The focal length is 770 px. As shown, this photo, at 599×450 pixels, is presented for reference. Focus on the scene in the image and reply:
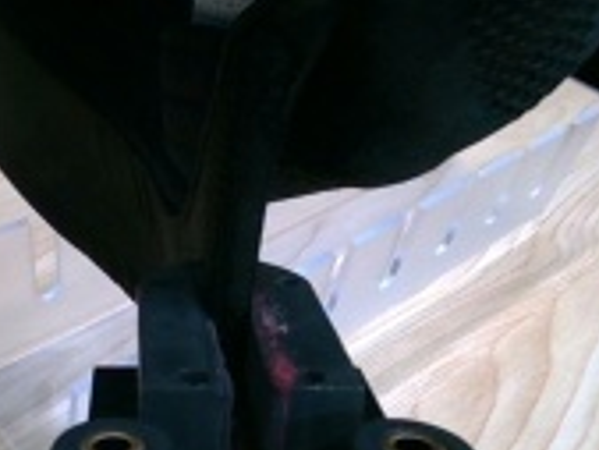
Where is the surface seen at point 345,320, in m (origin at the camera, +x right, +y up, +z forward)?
(0.017, -0.038, 0.312)

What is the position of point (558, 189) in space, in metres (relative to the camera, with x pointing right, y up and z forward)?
(0.124, 0.016, 0.416)

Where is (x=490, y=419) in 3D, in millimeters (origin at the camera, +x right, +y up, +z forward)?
(72, -76, 313)

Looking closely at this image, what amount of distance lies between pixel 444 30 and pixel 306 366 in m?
0.037

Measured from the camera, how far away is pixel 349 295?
11.78 inches

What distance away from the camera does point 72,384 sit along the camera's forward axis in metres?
0.269

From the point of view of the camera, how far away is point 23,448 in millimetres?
244

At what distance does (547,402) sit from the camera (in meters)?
0.329

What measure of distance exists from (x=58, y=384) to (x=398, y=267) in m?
0.142

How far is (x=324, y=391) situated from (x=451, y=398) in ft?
0.814

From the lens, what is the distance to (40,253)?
0.860 feet

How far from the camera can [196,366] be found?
3.25 inches

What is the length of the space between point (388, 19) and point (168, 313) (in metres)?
0.042

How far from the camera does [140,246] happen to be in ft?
0.462

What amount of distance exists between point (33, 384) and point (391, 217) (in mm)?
143

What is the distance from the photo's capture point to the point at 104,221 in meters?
0.144

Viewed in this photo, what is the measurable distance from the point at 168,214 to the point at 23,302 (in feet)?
0.497

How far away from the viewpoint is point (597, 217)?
1.446 feet
